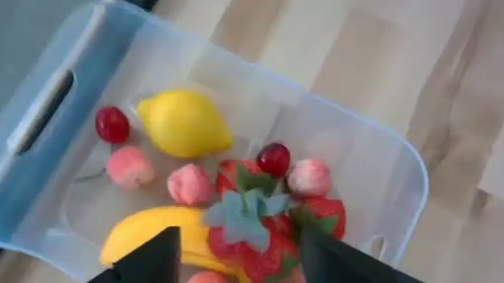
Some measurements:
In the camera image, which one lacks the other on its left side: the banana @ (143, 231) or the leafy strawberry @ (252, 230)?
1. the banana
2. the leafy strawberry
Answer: 1. the banana
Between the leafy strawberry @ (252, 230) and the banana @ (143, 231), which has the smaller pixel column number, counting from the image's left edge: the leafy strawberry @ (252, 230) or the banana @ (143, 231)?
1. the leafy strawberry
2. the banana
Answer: 2. the banana
